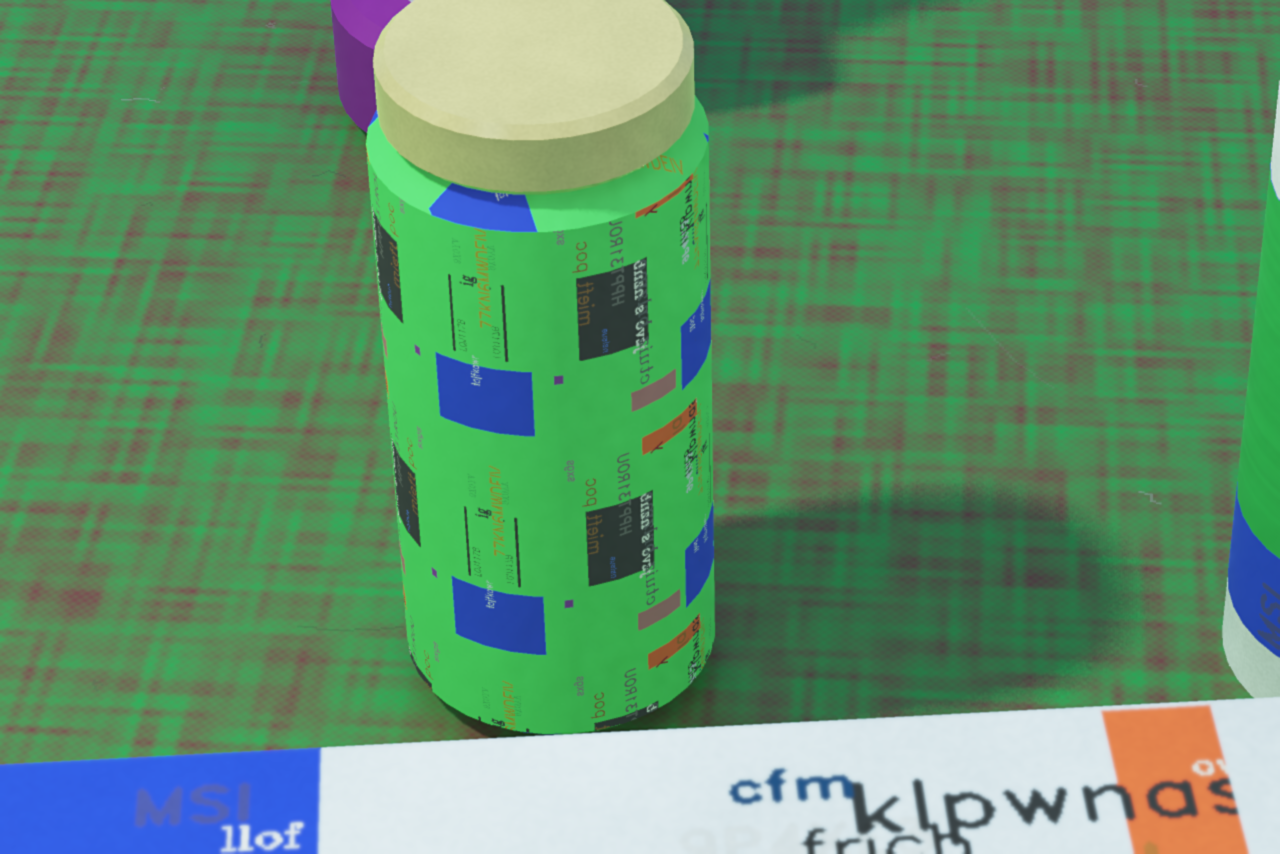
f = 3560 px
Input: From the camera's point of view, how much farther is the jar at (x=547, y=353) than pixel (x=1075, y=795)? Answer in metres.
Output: About 0.348 m.
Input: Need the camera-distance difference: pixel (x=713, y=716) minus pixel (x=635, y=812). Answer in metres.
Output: About 0.419 m.
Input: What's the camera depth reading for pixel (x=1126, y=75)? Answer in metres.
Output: About 0.910 m.
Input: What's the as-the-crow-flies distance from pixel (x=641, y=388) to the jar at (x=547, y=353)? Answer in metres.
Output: About 0.022 m.
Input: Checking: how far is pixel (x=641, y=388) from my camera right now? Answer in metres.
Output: About 0.666 m.
